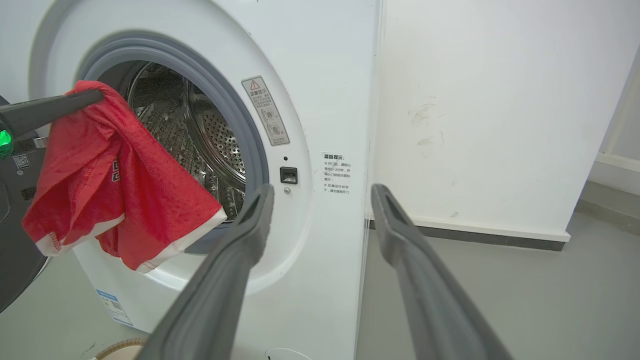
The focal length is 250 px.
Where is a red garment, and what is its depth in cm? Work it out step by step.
Location: (118, 194)
Edges: (49, 138), (161, 261)
Span in the image = √((161 − 49)² + (261 − 138)²) = 166 px
True span ≈ 17.3 cm
Depth = focal length × true span ÷ span in the image = 250 × 17.3 ÷ 166 = 26.1 cm
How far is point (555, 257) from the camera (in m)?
0.807
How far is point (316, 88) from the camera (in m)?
0.245
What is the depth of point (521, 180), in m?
0.782
